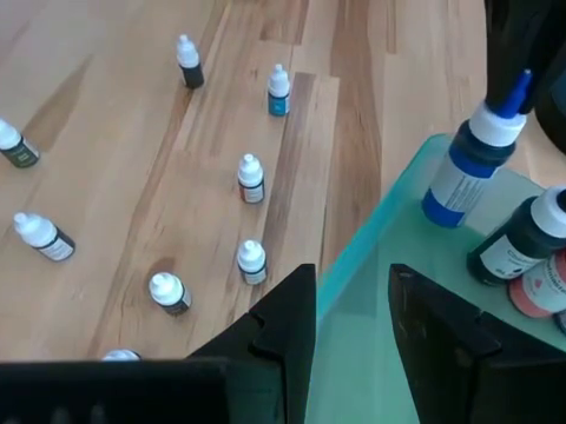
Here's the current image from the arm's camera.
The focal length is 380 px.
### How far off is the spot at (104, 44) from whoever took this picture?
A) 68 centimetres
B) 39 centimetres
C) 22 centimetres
B

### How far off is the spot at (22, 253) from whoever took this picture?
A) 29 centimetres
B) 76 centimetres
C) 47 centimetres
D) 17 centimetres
A

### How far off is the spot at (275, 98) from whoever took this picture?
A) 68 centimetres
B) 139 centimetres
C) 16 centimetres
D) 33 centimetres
D

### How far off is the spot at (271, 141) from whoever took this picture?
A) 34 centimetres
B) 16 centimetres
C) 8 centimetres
A

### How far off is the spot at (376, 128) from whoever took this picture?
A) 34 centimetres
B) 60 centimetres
A

